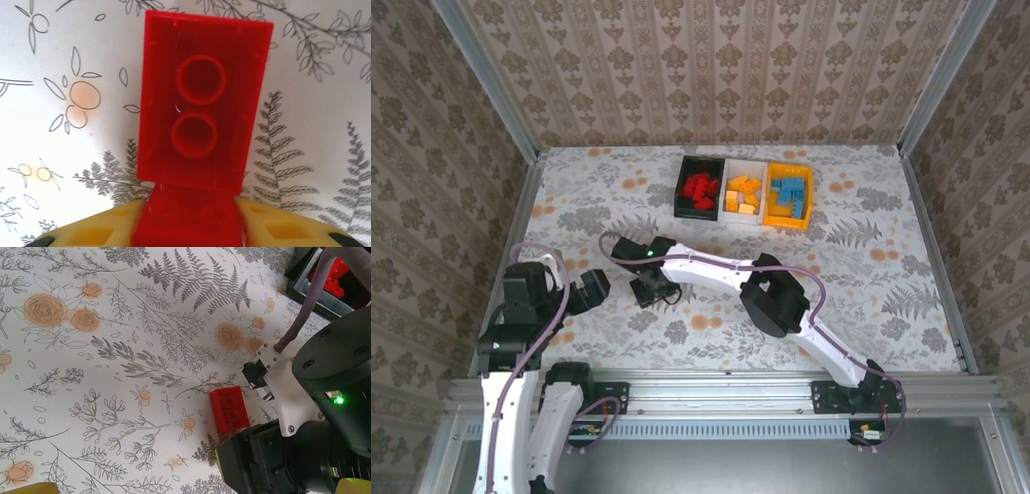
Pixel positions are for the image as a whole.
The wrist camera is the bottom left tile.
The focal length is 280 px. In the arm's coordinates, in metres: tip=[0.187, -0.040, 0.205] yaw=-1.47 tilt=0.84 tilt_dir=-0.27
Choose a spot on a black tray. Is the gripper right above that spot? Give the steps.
Black tray: pixel (303, 264)
Spot straight below the gripper: (122, 486)
Gap right in the picture ≈ 0.227 m
Gap up in the picture ≈ 0.295 m
Picture right, in the arm's axes = (cos(yaw), sin(yaw)) = (cos(-1.47), sin(-1.47)) = (0.101, -0.995)
Picture up, in the arm's axes = (-sin(yaw), cos(yaw)) = (0.995, 0.101)
Move = gap right × picture right + gap up × picture up = 0.227 × (0.101, -0.995) + 0.295 × (0.995, 0.101) = (0.316, -0.196) m
New position = tip + move = (0.187, -0.040) + (0.316, -0.196) = (0.503, -0.236) m
Length of the move = √(0.316² + (-0.196)²) = 0.372 m
Lined up (within 0.02 m)? 0.372 ≥ 0.02, so no
